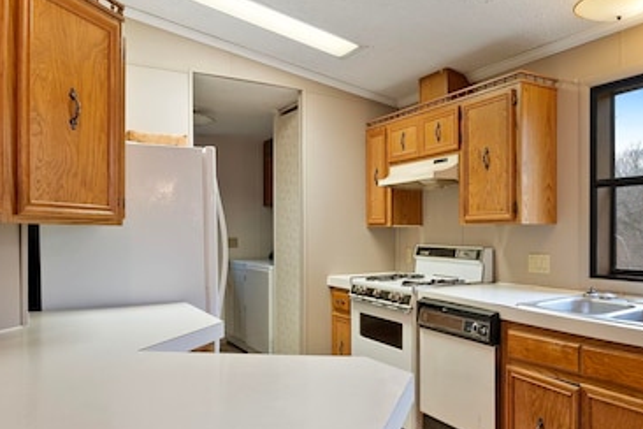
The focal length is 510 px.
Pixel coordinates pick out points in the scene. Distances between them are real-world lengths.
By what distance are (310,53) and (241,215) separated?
2760 millimetres

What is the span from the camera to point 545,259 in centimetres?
293

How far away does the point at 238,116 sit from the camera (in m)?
5.22

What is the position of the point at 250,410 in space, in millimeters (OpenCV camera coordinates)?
(-123, 357, 959)

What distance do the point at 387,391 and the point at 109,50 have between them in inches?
65.7

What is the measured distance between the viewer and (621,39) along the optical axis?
8.30 ft

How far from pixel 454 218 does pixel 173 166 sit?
6.58 feet

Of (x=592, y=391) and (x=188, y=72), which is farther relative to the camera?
(x=188, y=72)

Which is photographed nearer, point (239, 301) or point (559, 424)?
point (559, 424)

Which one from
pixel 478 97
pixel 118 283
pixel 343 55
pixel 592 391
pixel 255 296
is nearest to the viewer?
pixel 592 391

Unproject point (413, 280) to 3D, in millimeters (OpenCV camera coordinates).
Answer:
(667, 470, 3589)

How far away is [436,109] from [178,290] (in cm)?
198

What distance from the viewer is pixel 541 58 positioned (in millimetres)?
2994

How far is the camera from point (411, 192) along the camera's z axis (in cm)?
405

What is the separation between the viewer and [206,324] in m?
2.06

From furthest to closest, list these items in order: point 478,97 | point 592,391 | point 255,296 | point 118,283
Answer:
point 255,296
point 478,97
point 118,283
point 592,391

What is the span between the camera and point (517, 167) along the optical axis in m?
2.77

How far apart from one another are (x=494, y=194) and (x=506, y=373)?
3.42 feet

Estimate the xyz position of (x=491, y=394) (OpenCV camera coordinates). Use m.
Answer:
(0.85, 0.90, 2.44)

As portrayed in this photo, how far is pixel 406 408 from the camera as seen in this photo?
99 cm

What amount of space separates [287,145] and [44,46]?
9.26 feet

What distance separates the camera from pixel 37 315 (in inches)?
90.8

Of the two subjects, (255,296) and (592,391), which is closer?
(592,391)
